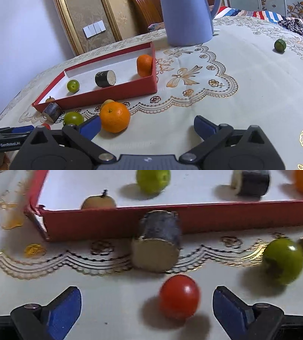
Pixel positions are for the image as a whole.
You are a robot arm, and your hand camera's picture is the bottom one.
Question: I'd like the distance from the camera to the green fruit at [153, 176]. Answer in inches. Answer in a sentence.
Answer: Seen from the camera, the green fruit at [153, 176] lies at a depth of 10.3 inches.

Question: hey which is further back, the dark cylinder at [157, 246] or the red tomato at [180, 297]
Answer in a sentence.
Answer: Of the dark cylinder at [157, 246] and the red tomato at [180, 297], the one with the larger depth is the dark cylinder.

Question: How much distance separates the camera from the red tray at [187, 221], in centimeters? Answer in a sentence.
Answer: Seen from the camera, the red tray at [187, 221] lies at a depth of 21.7 centimeters.

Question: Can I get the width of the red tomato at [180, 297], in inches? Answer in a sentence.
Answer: To fit around the red tomato at [180, 297], the fingers should spread 1.0 inches.

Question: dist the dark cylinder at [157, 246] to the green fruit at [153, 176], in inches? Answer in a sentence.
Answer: As the crow flies, the dark cylinder at [157, 246] to the green fruit at [153, 176] is 4.0 inches.

